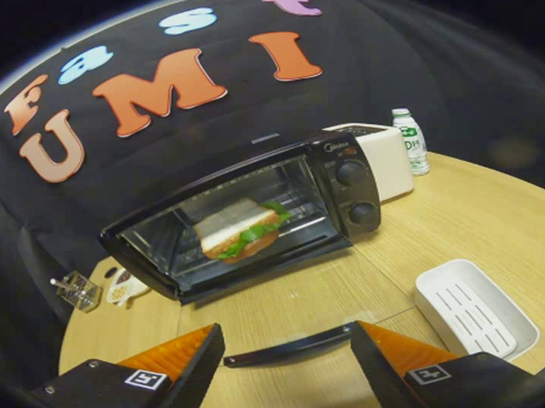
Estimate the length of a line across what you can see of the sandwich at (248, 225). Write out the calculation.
Real size ≈ 12.8 cm
Edges: (202, 250), (283, 208)
Size in pixels = sqrt((283 - 202)^2 + (250 - 208)^2) = 91 px
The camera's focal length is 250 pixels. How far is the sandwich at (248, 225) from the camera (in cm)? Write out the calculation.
Depth = focal length * real size / size in pixels = 250 * 12.8 / 91 = 35.2 cm
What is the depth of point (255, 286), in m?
0.37
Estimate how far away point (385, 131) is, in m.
0.35
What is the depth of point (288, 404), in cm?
20.0
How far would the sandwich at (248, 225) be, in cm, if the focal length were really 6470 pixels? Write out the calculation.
Depth = focal length * real size / size in pixels = 6470 * 12.8 / 91 = 910.1 cm
